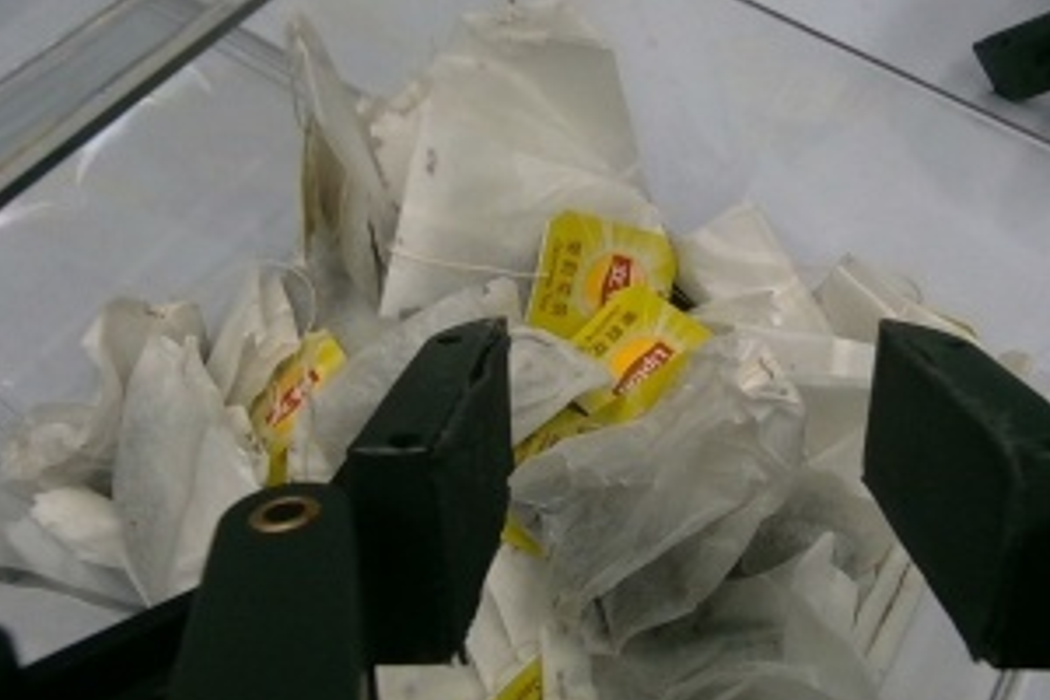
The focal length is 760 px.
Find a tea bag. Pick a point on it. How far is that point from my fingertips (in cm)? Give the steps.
Where the fingertips would meet: at (681, 383), depth ≈ 11.4 cm
Tea bag: at (57, 453), depth ≈ 14.8 cm
Ahead = object depth - fingertip depth = 14.8 - 11.4 = 3.4 cm
Right of the fingertips ≈ -12.0 cm
Down from the fingertips ≈ 1.6 cm
Total distance = √(ahead² + right² + down²) = √(3.4² + (-12.0)² + 1.6²) = 12.6 cm
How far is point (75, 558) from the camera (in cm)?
14.4
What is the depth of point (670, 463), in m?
0.117
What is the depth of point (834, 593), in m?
0.117
